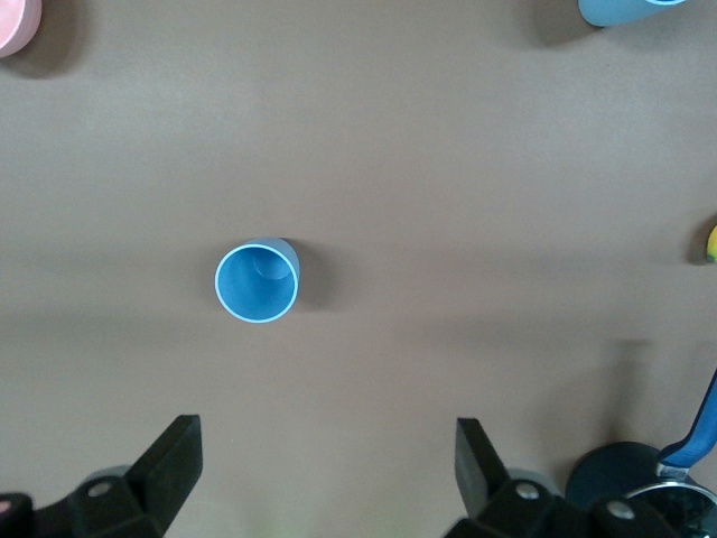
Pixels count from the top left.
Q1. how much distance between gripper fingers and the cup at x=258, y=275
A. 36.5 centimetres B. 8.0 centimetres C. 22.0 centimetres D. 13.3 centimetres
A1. A

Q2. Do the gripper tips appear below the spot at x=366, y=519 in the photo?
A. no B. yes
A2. A

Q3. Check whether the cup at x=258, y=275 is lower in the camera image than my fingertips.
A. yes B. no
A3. B

